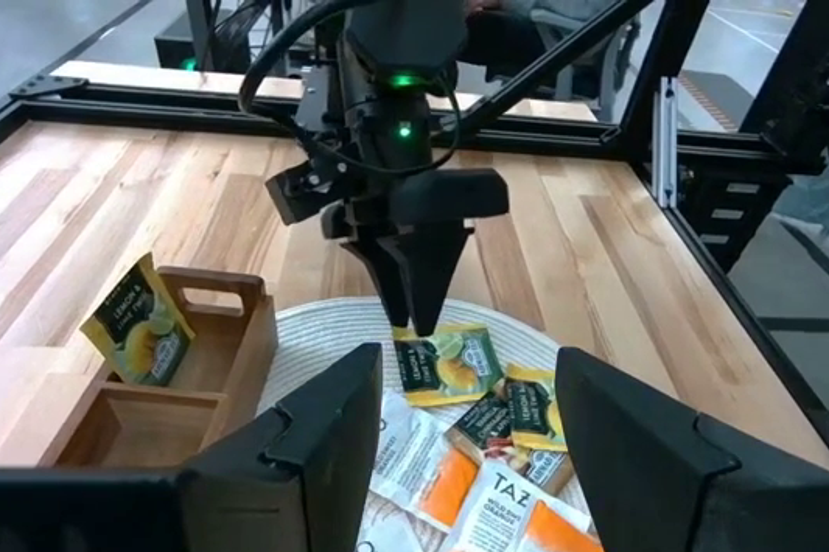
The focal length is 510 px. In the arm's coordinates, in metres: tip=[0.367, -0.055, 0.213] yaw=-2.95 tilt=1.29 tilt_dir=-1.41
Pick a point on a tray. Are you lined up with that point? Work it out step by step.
Tray: at (171, 391)
Where the gripper would land if it went straight down: below the picture
Gap right in the picture ~ -0.142 m
Gap up in the picture ~ 0.109 m
Picture right, in the arm's axes = (cos(yaw), sin(yaw)) = (cos(-2.95), sin(-2.95)) = (-0.982, -0.190)
Picture up, in the arm's axes = (-sin(yaw), cos(yaw)) = (0.190, -0.982)
Move = gap right * picture right + gap up * picture up = -0.142 * (-0.982, -0.190) + 0.109 * (0.190, -0.982) = (0.160, -0.080) m
Goal = tip + move = (0.367, -0.055) + (0.160, -0.080) = (0.527, -0.135) m
Distance to move = sqrt(0.160**2 + (-0.080)**2) = 0.179 m
Lined up (within 0.02 m)? 0.179 >= 0.02, so no
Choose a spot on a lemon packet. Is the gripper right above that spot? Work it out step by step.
Lemon packet: at (454, 361)
Where the gripper would land if it went straight down: below the picture
Gap right in the picture ~ 0.022 m
Gap up in the picture ~ 0.187 m
Picture right, in the arm's axes = (cos(yaw), sin(yaw)) = (cos(-2.95), sin(-2.95)) = (-0.982, -0.190)
Picture up, in the arm's axes = (-sin(yaw), cos(yaw)) = (0.190, -0.982)
Move = gap right * picture right + gap up * picture up = 0.022 * (-0.982, -0.190) + 0.187 * (0.190, -0.982) = (0.014, -0.188) m
Goal = tip + move = (0.367, -0.055) + (0.014, -0.188) = (0.381, -0.243) m
Distance to move = sqrt(0.014**2 + (-0.188)**2) = 0.189 m
Lined up (within 0.02 m)? 0.189 >= 0.02, so no
